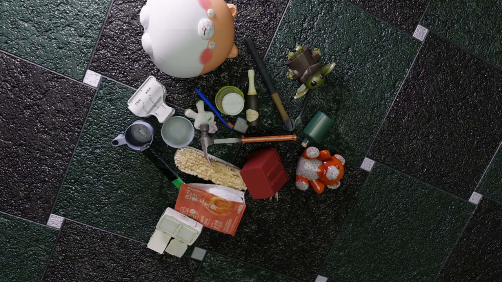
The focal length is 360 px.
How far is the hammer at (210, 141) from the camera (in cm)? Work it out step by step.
Edges: (200, 130), (296, 140)
True span across the view ≈ 31.8 cm
Apparent span = √((296 − 200)² + (140 − 130)²) = 97 px
Depth = focal length × true span / apparent span = 360 × 31.8 / 97 = 118.0 cm
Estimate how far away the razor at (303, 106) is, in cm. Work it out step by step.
Edges: (309, 89), (295, 127)
True span across the view ≈ 13.8 cm
Apparent span = √((309 − 295)² + (127 − 89)²) = 40 px
Depth = focal length × true span / apparent span = 360 × 13.8 / 40 = 124.2 cm
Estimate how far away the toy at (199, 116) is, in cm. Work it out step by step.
Edges: (195, 102), (217, 130)
True span across the view ≈ 11.6 cm
Apparent span = √((217 − 195)² + (130 − 102)²) = 36 px
Depth = focal length × true span / apparent span = 360 × 11.6 / 36 = 116.0 cm
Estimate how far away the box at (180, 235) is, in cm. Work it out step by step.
Edges: (182, 213), (161, 253)
True span across the view ≈ 15.7 cm
Apparent span = √((182 − 161)² + (253 − 213)²) = 45 px
Depth = focal length × true span / apparent span = 360 × 15.7 / 45 = 125.6 cm
